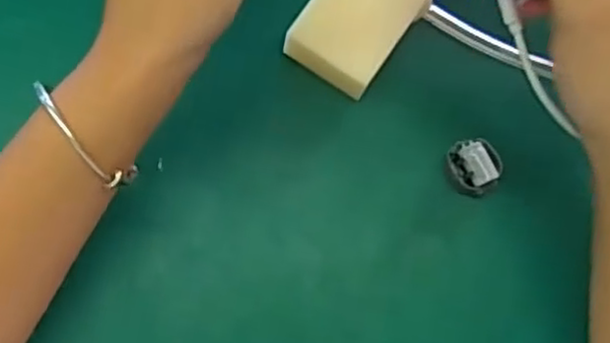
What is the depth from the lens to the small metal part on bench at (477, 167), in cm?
35.9
